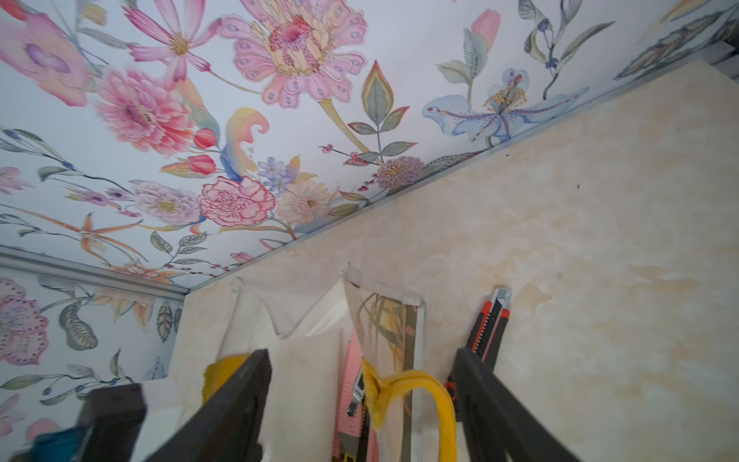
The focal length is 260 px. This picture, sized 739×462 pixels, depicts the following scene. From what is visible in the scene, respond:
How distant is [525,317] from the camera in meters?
0.318

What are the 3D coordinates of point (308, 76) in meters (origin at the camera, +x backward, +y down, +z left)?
(-0.320, -0.167, 0.065)

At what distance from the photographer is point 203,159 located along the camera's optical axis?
1.304 ft

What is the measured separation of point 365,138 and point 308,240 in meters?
0.261

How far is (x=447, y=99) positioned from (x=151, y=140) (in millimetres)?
420

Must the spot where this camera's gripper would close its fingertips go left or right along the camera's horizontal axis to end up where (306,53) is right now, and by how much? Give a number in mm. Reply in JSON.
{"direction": "left", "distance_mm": 64}

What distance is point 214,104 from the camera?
33.2cm

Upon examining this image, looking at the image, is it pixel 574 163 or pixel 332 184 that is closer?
pixel 574 163

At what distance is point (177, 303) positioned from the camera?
0.760 meters

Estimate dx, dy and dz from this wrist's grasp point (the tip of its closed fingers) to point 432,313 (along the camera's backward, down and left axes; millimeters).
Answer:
(-281, 74, -103)

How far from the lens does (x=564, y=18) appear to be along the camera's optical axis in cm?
30.5

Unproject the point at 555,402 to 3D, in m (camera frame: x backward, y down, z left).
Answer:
(-0.276, 0.180, -0.209)

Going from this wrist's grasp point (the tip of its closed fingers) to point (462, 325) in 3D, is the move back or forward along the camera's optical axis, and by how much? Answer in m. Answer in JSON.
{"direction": "forward", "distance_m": 0.254}

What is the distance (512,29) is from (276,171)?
14.66 inches

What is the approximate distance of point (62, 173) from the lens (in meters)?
0.386

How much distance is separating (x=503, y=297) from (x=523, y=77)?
0.280m

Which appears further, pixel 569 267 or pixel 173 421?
pixel 569 267

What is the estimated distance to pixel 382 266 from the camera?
451 mm

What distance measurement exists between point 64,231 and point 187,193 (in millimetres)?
270

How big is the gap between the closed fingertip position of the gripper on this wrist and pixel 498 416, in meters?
0.045

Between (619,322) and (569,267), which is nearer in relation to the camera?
(619,322)

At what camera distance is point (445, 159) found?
0.464 metres

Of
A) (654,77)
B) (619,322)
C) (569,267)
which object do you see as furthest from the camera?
(654,77)

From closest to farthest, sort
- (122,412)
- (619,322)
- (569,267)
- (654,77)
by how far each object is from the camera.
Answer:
(122,412)
(619,322)
(569,267)
(654,77)

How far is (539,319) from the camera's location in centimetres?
31.0

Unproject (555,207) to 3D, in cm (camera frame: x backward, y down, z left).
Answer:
(-34.8, -1.8, -26.3)

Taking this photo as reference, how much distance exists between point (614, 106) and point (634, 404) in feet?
1.140
